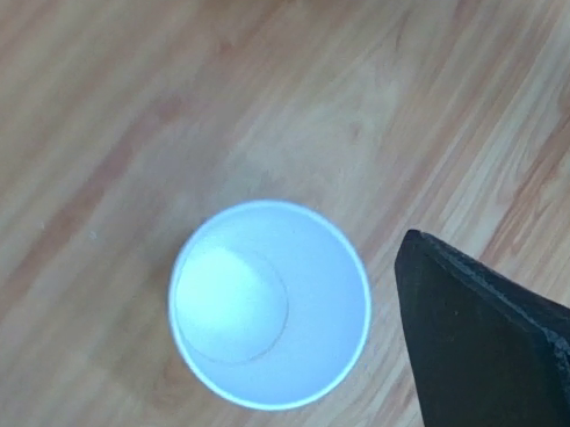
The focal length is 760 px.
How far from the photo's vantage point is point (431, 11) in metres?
0.473

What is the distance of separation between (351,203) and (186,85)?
11.6 centimetres

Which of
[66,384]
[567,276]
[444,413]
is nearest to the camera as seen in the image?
[444,413]

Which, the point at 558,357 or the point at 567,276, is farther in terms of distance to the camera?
the point at 567,276

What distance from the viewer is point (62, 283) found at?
0.392 metres

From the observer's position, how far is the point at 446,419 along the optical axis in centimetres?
12.7

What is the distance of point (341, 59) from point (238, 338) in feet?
0.572

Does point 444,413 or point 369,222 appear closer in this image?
point 444,413

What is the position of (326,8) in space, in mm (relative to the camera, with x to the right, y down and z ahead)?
(24, -124, 454)

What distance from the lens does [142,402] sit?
1.297 feet

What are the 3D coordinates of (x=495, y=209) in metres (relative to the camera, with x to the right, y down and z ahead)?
(0.122, -0.003, 0.465)

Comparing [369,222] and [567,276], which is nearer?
[369,222]

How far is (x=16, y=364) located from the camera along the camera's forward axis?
0.381 metres

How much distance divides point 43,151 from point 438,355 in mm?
315

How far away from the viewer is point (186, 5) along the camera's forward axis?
431mm

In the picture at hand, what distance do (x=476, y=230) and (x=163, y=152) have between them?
7.44 inches

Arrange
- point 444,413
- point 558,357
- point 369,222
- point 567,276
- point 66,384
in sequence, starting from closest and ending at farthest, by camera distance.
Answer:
point 558,357 < point 444,413 < point 66,384 < point 369,222 < point 567,276

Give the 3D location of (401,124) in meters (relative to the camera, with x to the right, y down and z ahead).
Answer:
(0.067, -0.053, 0.456)

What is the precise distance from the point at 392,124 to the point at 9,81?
0.223 metres

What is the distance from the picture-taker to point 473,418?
116 millimetres

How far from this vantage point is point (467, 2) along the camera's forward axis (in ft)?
1.575

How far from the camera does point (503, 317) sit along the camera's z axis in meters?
0.105

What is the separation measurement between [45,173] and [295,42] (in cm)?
16.5
